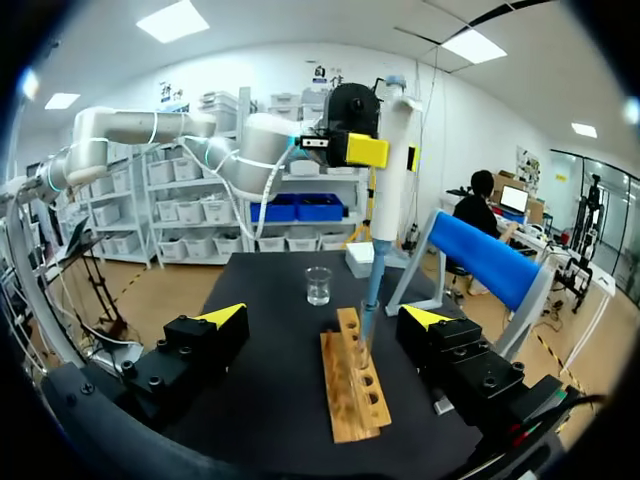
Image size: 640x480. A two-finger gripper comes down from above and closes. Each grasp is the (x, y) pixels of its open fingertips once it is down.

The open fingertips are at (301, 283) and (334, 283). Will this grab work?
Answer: Yes

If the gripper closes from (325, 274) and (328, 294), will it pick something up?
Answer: Yes

